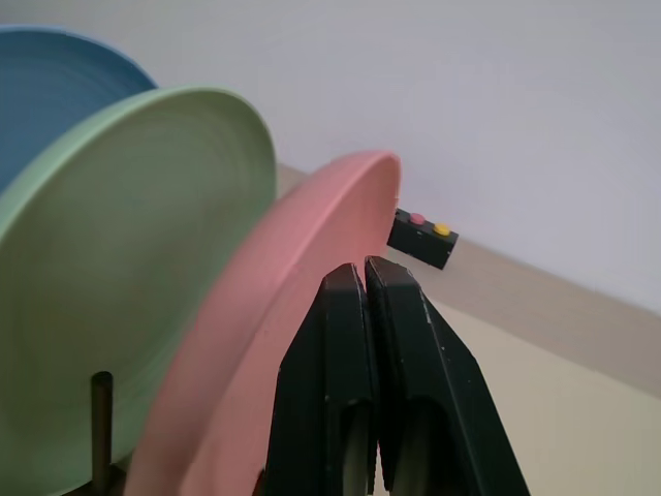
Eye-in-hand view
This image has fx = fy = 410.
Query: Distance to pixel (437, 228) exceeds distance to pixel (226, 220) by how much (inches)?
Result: 10.9
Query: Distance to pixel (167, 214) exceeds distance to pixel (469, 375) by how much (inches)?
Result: 4.7
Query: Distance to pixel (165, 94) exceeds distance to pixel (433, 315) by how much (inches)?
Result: 2.4
